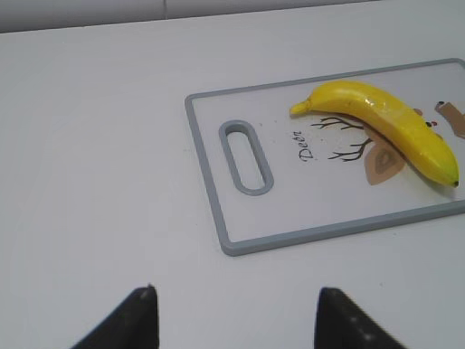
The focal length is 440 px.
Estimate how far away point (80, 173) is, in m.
0.46
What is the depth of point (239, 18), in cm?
64.4
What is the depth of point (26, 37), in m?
0.61
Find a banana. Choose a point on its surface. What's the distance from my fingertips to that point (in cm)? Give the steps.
Where the fingertips would meet: at (236, 324), depth: about 12.0 cm
Banana: at (364, 101), depth: about 47.5 cm
Forward = object depth - fingertip depth = 47.5 - 12.0 = 35.5 cm
Right of the fingertips: about 14.2 cm
Down from the fingertips: about -14.2 cm
Straight-line distance = sqrt(forward^2 + right^2 + down^2) = sqrt(35.5^2 + 14.2^2 + (-14.2)^2) = 40.8 cm
